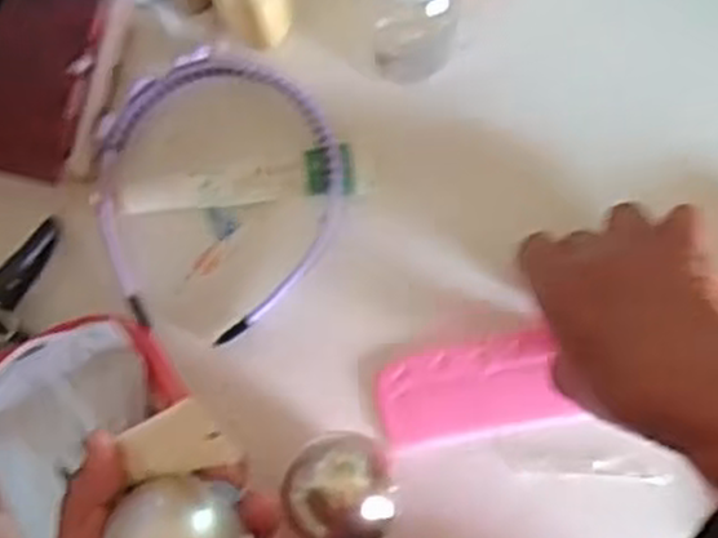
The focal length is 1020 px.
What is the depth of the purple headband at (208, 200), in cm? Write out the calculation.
Endpoints: (220, 55), (220, 346)
Real size ≈ 15.2 cm
Apparent size = 346 - 55 = 291 px
Depth = focal length * real size / apparent size = 1020 * 15.2 / 291 = 53.3 cm
